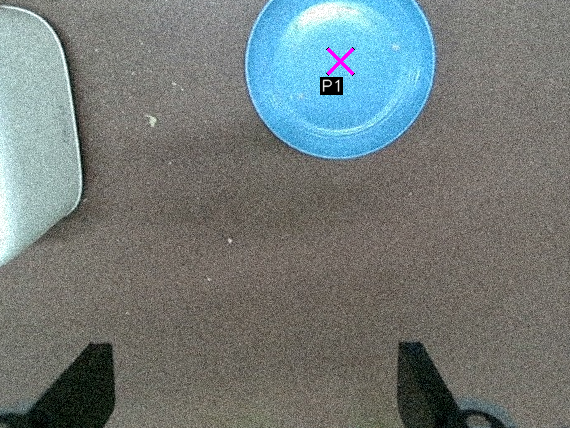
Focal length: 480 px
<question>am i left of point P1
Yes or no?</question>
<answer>yes</answer>
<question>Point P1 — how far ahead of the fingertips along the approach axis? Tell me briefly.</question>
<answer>About 37.0 centimeters along the axis.</answer>
